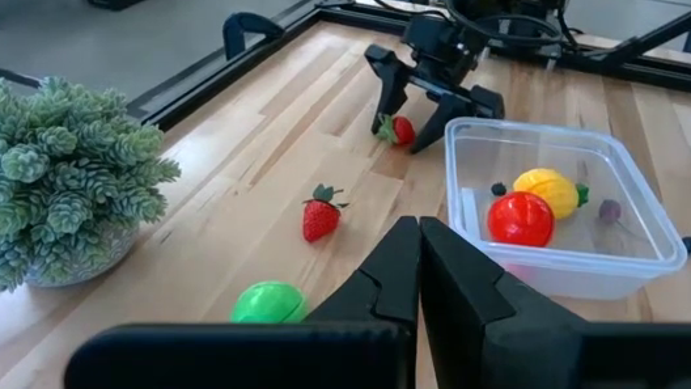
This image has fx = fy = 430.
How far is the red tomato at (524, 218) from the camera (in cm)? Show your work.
Real size ≈ 5.4 cm
Edge pixels: (488, 213), (554, 223)
Size in the image = √((554 − 488)² + (223 − 213)²) = 67 px
Depth = focal length × real size / size in the image = 430 × 5.4 / 67 = 34.7 cm
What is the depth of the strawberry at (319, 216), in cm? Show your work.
Real size ≈ 5.3 cm
Edge pixels: (307, 241), (333, 189)
Size in the image = √((333 − 307)² + (241 − 189)²) = 58 px
Depth = focal length × real size / size in the image = 430 × 5.3 / 58 = 39.3 cm
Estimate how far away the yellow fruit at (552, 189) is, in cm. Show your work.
Real size ≈ 5.6 cm
Edge pixels: (525, 171), (577, 206)
Size in the image = √((577 − 525)² + (206 − 171)²) = 63 px
Depth = focal length × real size / size in the image = 430 × 5.6 / 63 = 38.2 cm
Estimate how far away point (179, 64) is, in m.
2.470
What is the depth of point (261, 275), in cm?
33.8
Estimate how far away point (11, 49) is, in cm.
250.7
